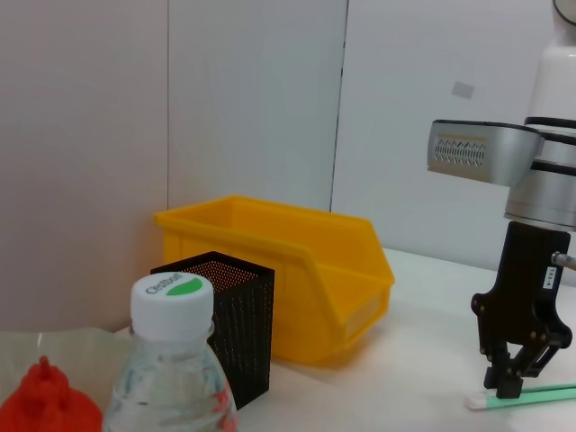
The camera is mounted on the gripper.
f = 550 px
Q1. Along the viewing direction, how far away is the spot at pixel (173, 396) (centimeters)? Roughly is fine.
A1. 21 cm, roughly.

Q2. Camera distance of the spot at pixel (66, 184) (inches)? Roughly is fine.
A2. Looks like 20 in.

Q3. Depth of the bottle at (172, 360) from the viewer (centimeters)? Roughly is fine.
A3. Estimated at 21 cm.

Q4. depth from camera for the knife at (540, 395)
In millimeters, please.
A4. Estimated at 487 mm.

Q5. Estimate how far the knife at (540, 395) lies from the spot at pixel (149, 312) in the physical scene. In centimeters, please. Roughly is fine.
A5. That's roughly 41 cm.

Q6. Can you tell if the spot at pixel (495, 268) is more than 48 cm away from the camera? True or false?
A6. true

